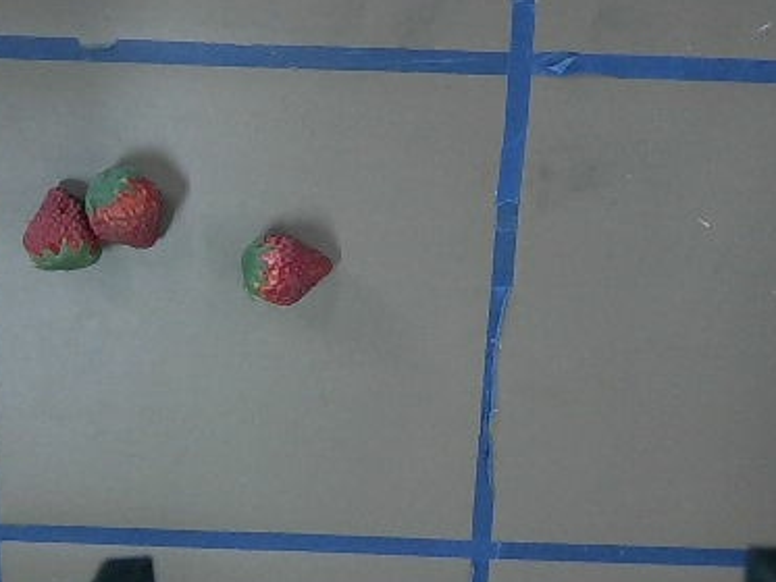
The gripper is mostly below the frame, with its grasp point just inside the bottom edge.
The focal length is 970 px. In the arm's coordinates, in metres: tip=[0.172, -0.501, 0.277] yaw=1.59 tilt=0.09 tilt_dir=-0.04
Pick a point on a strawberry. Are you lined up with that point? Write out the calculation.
Strawberry: pixel (281, 267)
Where the gripper would land: (407, 237)
Gap right in the image ≈ -0.053 m
Gap up in the image ≈ -0.006 m
Image right, in the arm's axes = (cos(yaw), sin(yaw)) = (cos(1.59), sin(1.59)) = (-0.019, 1.000)
Image up, in the arm's axes = (-sin(yaw), cos(yaw)) = (-1.000, -0.019)
Move = gap right × image right + gap up × image up = -0.053 × (-0.019, 1.000) + (-0.006) × (-1.000, -0.019) = (0.007, -0.053) m
New position = tip + move = (0.172, -0.501) + (0.007, -0.053) = (0.179, -0.554) m
Distance to move = √(0.007² + (-0.053)²) = 0.053 m
Lined up (within 0.02 m)? 0.053 ≥ 0.02, so no
